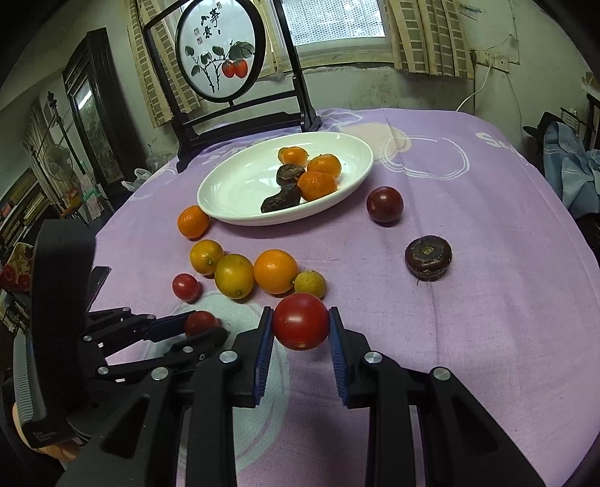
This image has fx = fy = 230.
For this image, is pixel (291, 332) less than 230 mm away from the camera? yes
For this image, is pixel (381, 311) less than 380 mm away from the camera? yes
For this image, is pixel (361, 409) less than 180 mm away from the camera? yes
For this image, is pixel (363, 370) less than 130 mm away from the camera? yes
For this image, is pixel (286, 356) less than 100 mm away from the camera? no
